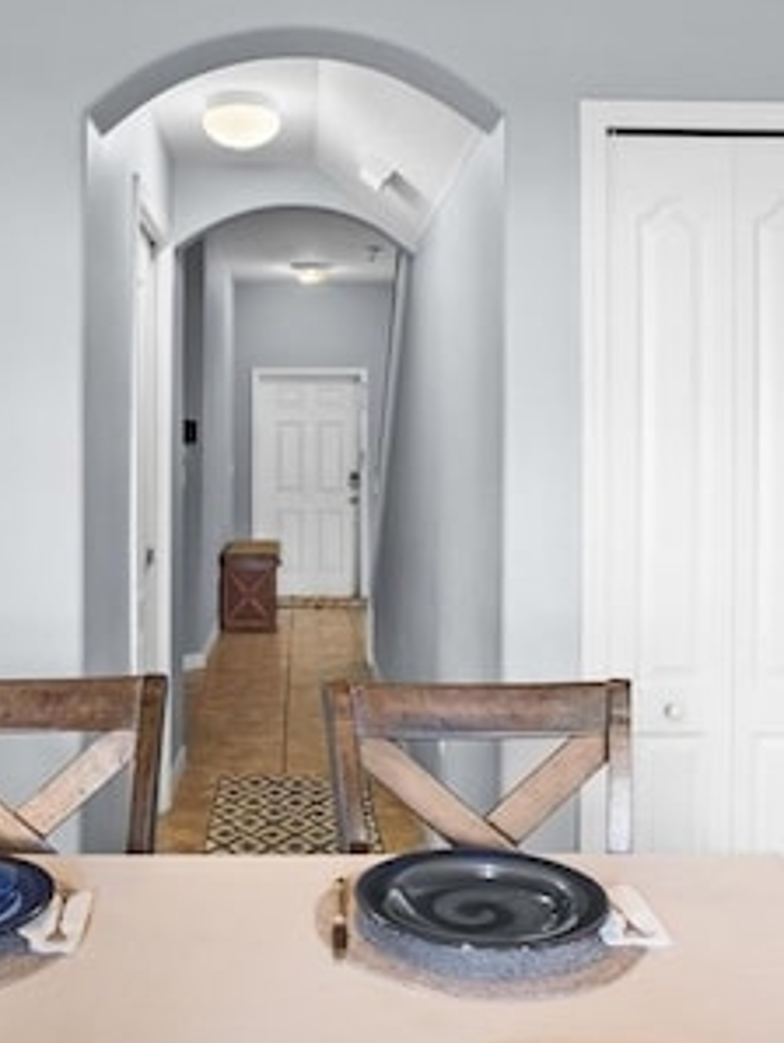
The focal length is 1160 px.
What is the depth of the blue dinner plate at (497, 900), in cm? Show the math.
Opposite edges: (354, 898), (608, 900)
Physical size ≈ 27.5 cm
Size in pixels = sqrt((608 - 354)^2 + (900 - 898)^2) = 254 px
Distance = focal length * physical size / size in pixels = 1160 * 27.5 / 254 = 125.6 cm
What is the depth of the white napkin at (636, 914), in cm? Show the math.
Opposite edges: (600, 935), (670, 935)
Physical size ≈ 7.3 cm
Size in pixels = 670 - 600 = 70 px
Distance = focal length * physical size / size in pixels = 1160 * 7.3 / 70 = 121.0 cm
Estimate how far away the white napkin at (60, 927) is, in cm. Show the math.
Opposite edges: (31, 953), (93, 894)
Physical size ≈ 8.9 cm
Size in pixels = sqrt((93 - 31)^2 + (953 - 894)^2) = 86 px
Distance = focal length * physical size / size in pixels = 1160 * 8.9 / 86 = 120.0 cm
